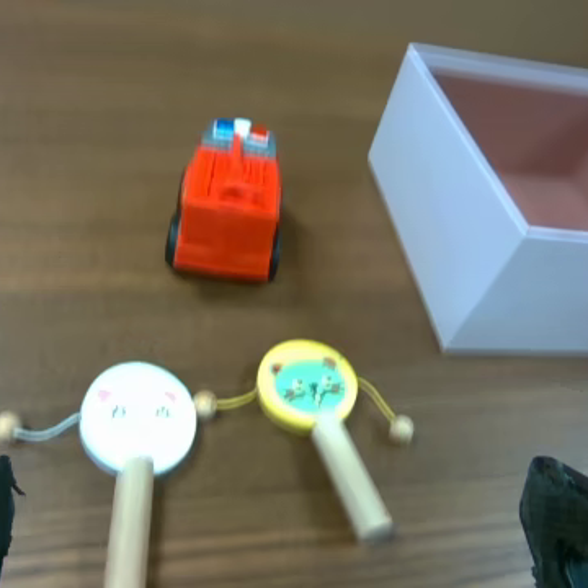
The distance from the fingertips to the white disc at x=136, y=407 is 14.4 cm.
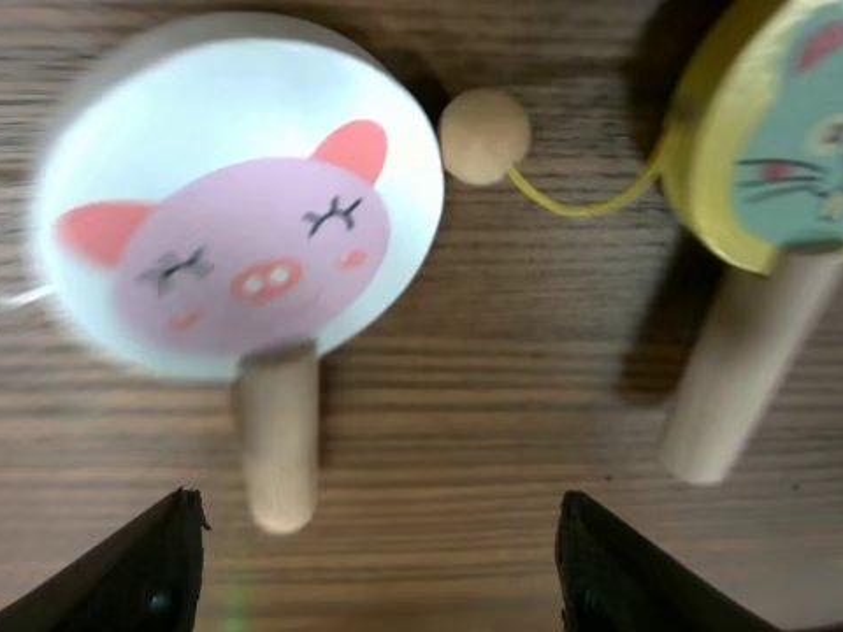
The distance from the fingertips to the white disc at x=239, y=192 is 6.0 cm.
